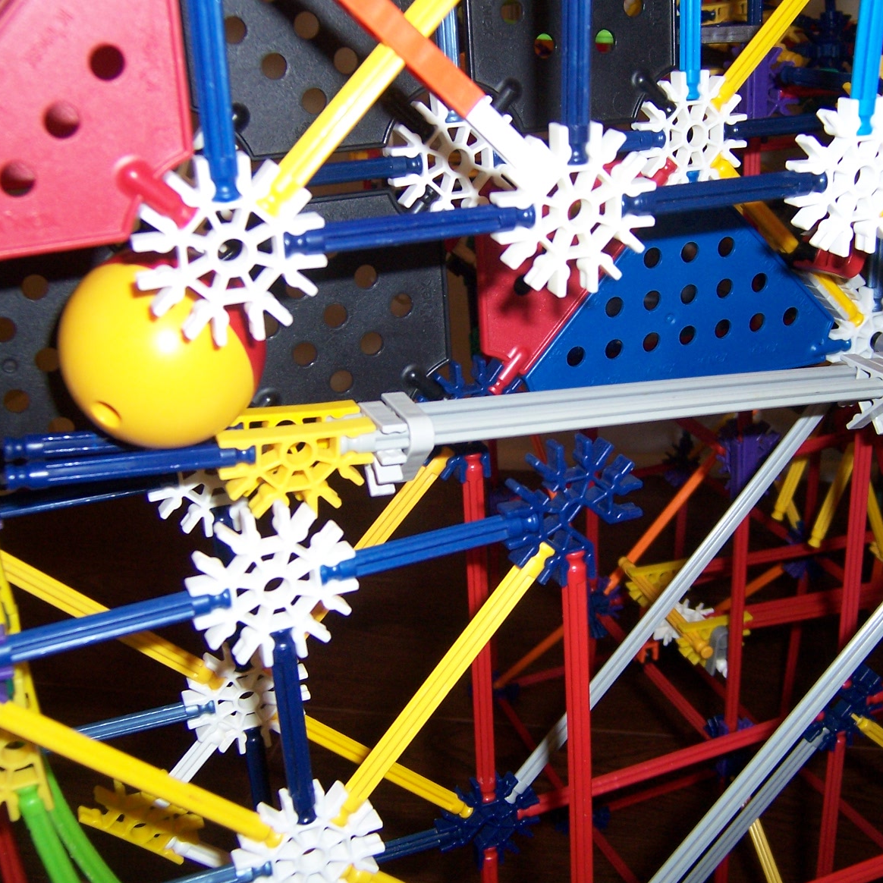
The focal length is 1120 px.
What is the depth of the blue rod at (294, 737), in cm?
26.3
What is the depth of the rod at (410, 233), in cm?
23.2
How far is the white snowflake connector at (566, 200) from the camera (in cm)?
24.2
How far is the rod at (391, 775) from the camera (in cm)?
36.0
